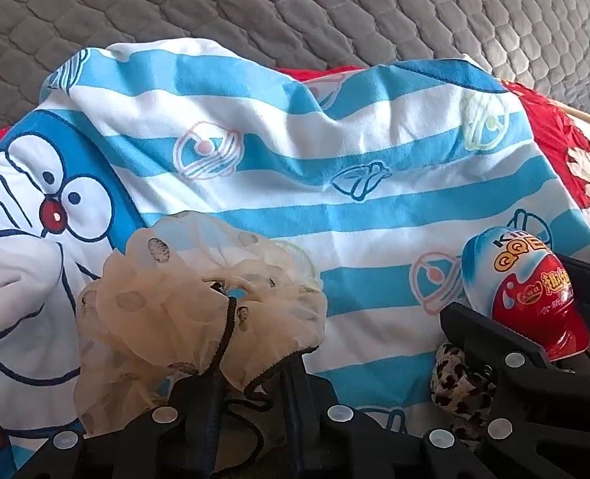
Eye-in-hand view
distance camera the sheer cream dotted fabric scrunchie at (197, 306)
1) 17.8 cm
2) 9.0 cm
2
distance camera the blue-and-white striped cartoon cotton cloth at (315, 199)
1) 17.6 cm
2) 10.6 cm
1
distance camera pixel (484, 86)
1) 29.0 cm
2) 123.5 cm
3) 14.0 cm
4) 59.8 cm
3
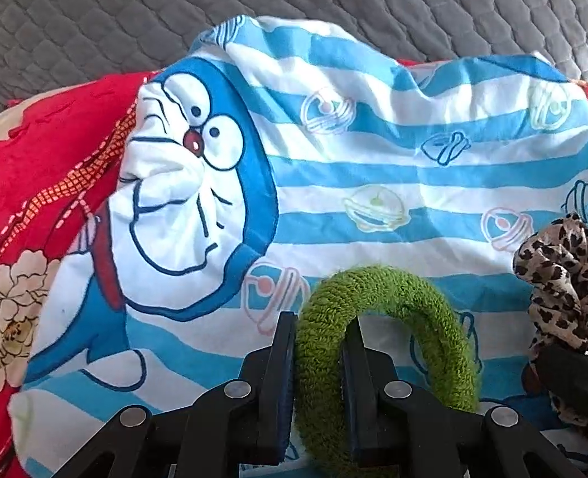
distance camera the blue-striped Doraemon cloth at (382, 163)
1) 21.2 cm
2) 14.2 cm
1
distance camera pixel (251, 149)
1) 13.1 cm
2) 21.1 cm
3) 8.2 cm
2
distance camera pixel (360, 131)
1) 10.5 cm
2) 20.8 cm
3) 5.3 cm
2
